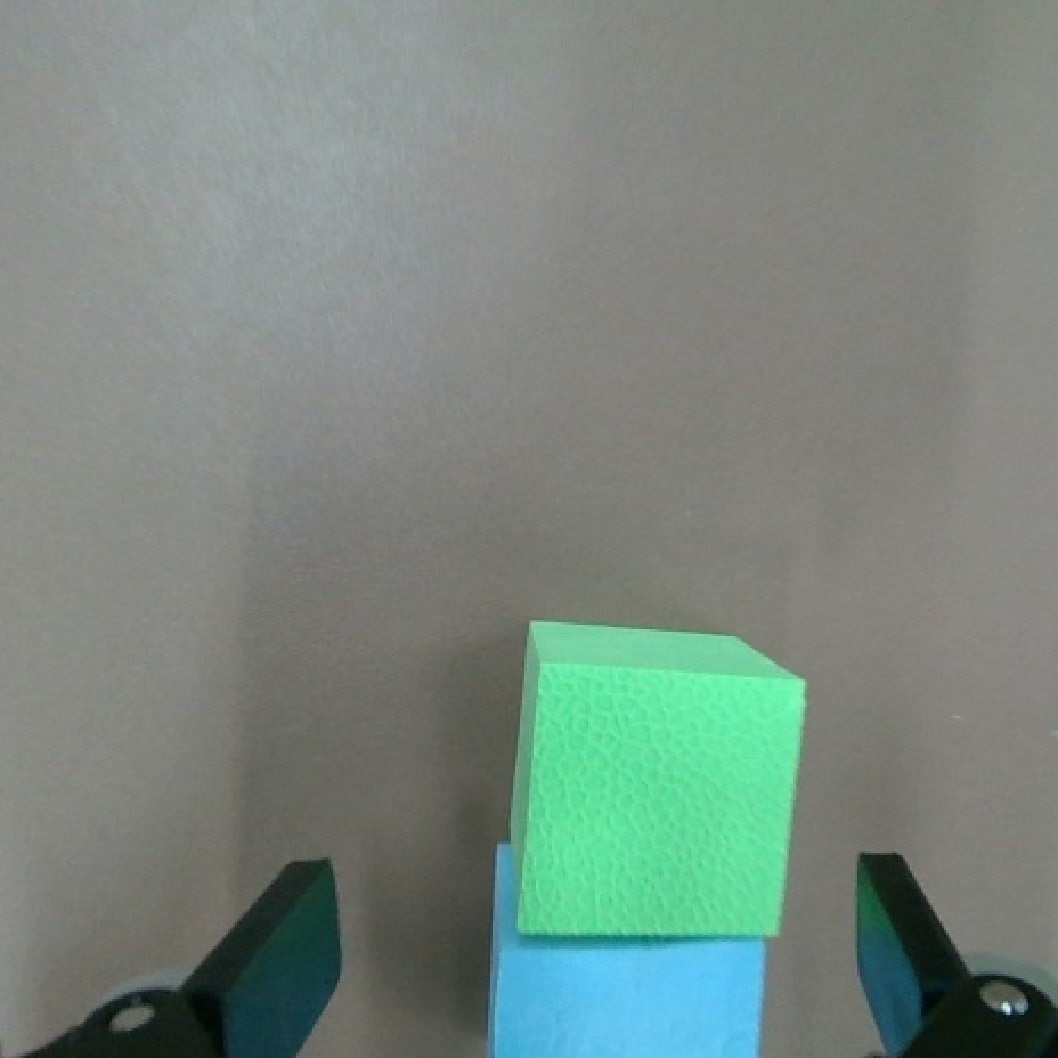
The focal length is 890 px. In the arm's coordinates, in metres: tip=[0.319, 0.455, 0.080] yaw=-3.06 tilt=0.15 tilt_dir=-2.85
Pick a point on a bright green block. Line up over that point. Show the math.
Bright green block: pixel (657, 735)
Where the gripper would land: (591, 844)
Gap right in the image ≈ 0.014 m
Gap up in the image ≈ 0.021 m
Image right, in the arm's axes = (cos(yaw), sin(yaw)) = (cos(-3.06), sin(-3.06)) = (-0.997, -0.082)
Image up, in the arm's axes = (-sin(yaw), cos(yaw)) = (0.082, -0.997)
Move = gap right · image right + gap up · image up = 0.014 · (-0.997, -0.082) + 0.021 · (0.082, -0.997) = (-0.012, -0.022) m
Goal = tip + move = (0.319, 0.455) + (-0.012, -0.022) = (0.307, 0.433) m
Distance to move = √((-0.012)² + (-0.022)²) = 0.025 m
Already lined up (within 0.02 m)? 0.025 ≥ 0.02, so no
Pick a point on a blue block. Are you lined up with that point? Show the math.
Blue block: pixel (596, 1015)
Where the gripper would land: (591, 844)
Gap right in the image ≈ 0.001 m
Gap up in the image ≈ -0.038 m
Image right, in the arm's axes = (cos(yaw), sin(yaw)) = (cos(-3.06), sin(-3.06)) = (-0.997, -0.082)
Image up, in the arm's axes = (-sin(yaw), cos(yaw)) = (0.082, -0.997)
Move = gap right · image right + gap up · image up = 0.001 · (-0.997, -0.082) + (-0.038) · (0.082, -0.997) = (-0.004, 0.038) m
Goal = tip + move = (0.319, 0.455) + (-0.004, 0.038) = (0.315, 0.493) m
Distance to move = √((-0.004)² + 0.038²) = 0.038 m
Lined up (within 0.02 m)? 0.038 ≥ 0.02, so no
